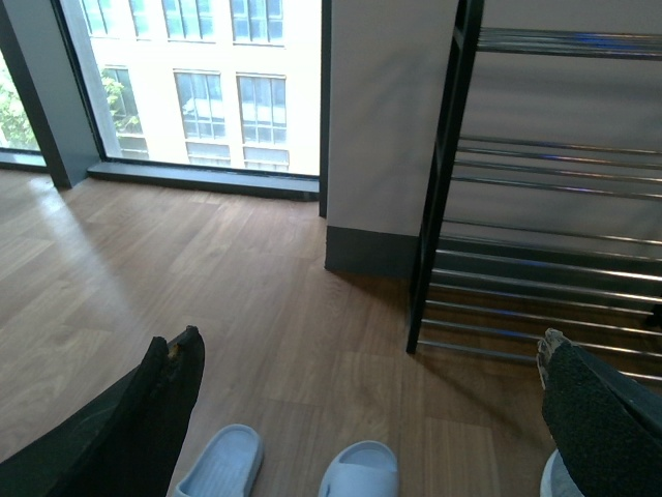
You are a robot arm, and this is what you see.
Q1. I want to know how far the point at [238, 200] is from the slides at [222, 472]. Report lengths in meters.
A1. 0.88

Q2. Is the slides at [222, 472] further away from the camera than the point at [267, 35]? Answer yes or no.
A2. No.

Q3. Which is farther out, the point at [94, 188] or the point at [349, 300]?
A3. point at [94, 188]

Q4. The point at [349, 300] from the point at [353, 193], distance (meters)?
A4. 0.22

